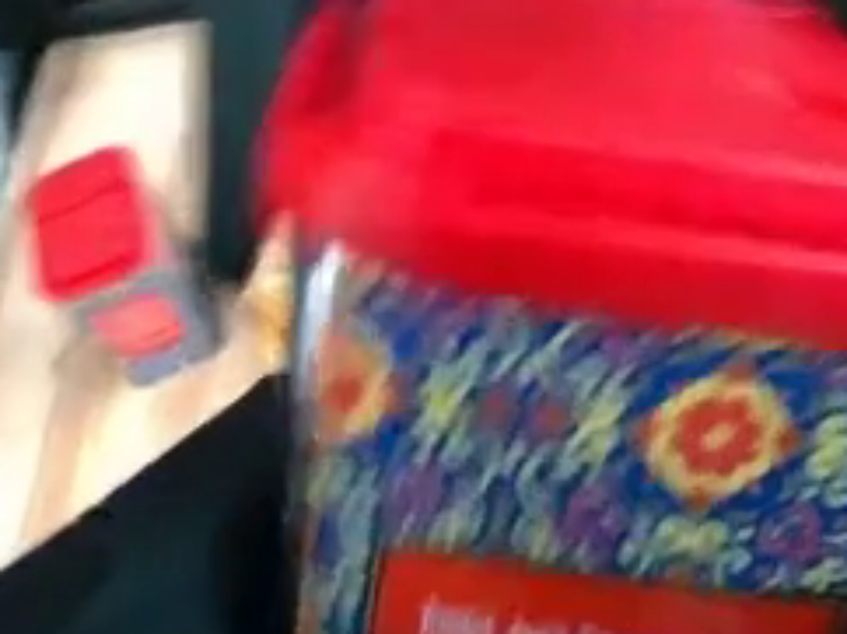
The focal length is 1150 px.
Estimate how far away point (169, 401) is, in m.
0.486
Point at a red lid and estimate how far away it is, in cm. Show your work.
Pixel: (85, 201)
Edges: (37, 238), (148, 206)
Size in the image = √((148 − 37)² + (238 − 206)²) = 116 px
Real size ≈ 4.5 cm
Depth = focal length × real size / size in the image = 1150 × 4.5 / 116 = 44.6 cm
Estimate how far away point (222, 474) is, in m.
0.084
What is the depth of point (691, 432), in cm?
6.3
